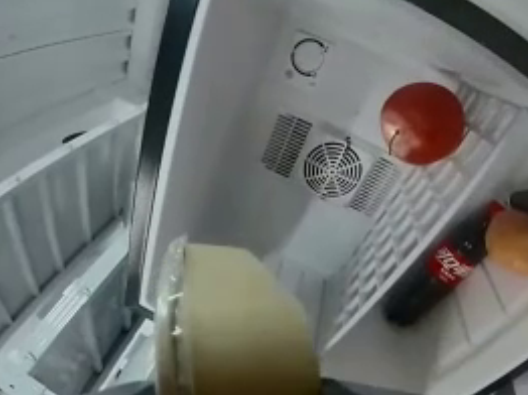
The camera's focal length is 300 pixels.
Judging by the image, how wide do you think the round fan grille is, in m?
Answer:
0.078m.
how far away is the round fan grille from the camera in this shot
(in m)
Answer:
0.402m.
